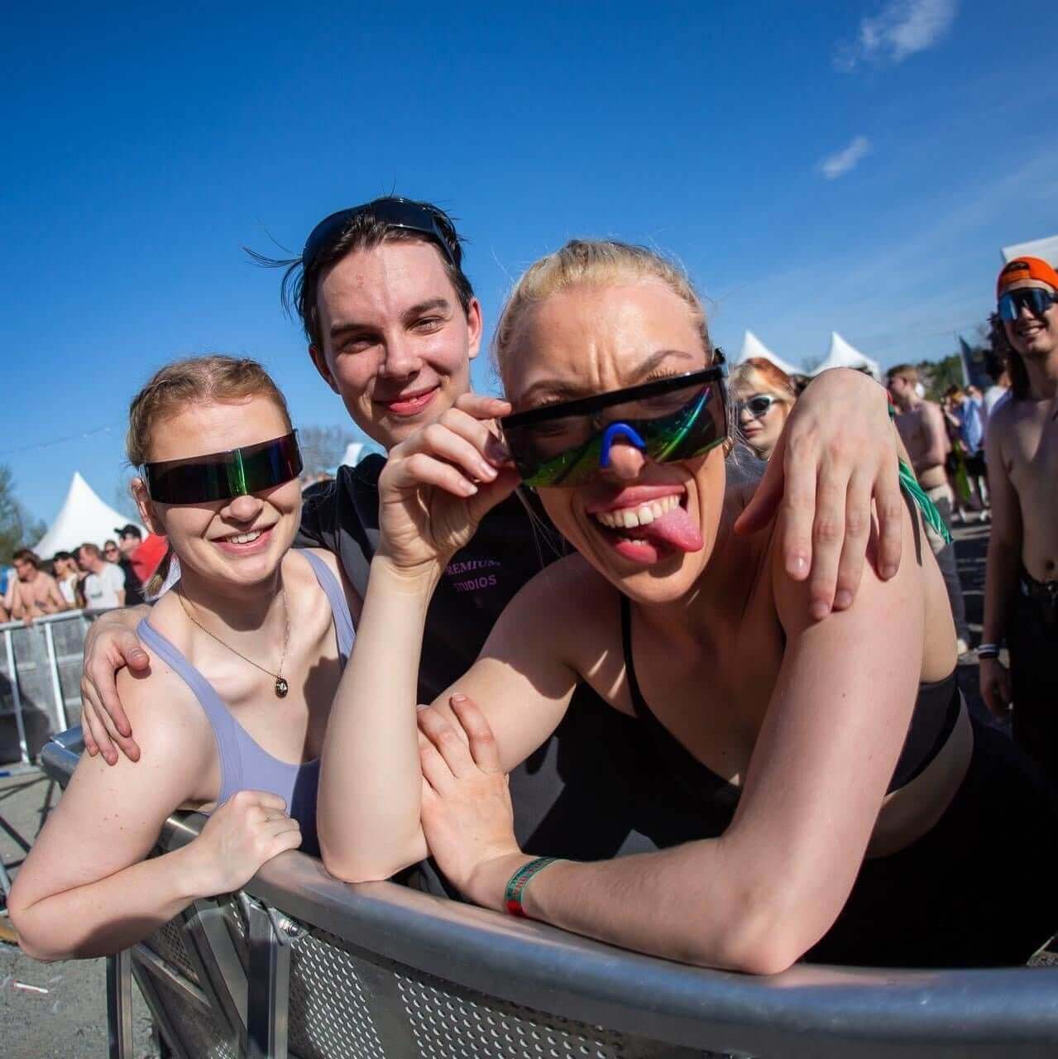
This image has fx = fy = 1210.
> Do you think the lavender sports bra near [236, 737] or the black tank top is closer to the camera? Reply in plain English.
The black tank top is nearer the lens.
